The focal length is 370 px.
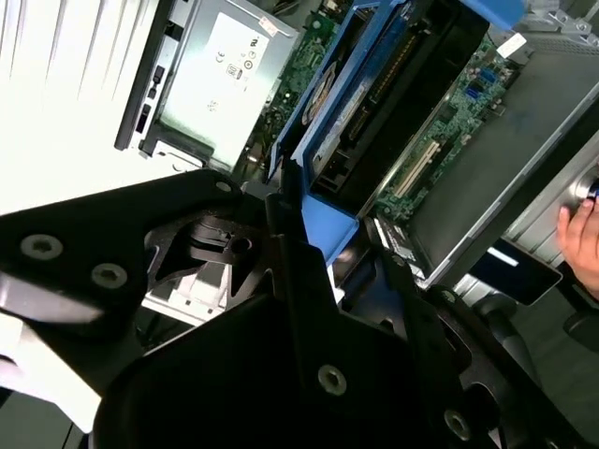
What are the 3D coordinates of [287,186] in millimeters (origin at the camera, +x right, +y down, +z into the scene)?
(-4, -13, 131)

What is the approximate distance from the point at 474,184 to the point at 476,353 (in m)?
0.348

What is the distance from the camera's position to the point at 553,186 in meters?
0.527

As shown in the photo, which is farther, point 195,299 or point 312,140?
point 195,299

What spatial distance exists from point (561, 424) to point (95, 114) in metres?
0.368

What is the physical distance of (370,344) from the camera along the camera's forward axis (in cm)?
7.9

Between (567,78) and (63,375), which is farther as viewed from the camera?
(567,78)

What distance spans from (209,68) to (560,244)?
1.824 feet

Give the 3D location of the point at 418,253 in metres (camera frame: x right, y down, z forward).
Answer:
(0.147, 0.037, 0.449)

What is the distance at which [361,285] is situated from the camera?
125 mm

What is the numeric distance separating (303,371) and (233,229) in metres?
0.052

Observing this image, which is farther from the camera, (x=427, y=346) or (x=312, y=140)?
(x=312, y=140)

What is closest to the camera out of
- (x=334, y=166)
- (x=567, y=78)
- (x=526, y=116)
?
(x=334, y=166)

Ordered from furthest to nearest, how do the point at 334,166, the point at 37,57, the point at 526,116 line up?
the point at 526,116
the point at 37,57
the point at 334,166

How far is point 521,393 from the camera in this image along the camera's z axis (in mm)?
91

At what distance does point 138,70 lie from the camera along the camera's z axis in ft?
0.956

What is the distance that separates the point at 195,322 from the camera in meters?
0.645

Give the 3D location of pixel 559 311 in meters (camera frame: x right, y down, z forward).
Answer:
(1.186, 0.402, 1.663)

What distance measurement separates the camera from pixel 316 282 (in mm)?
87

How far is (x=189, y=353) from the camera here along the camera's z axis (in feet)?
0.210

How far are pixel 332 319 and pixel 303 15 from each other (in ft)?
1.395

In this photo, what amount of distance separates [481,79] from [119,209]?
472 millimetres

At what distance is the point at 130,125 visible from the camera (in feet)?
1.029
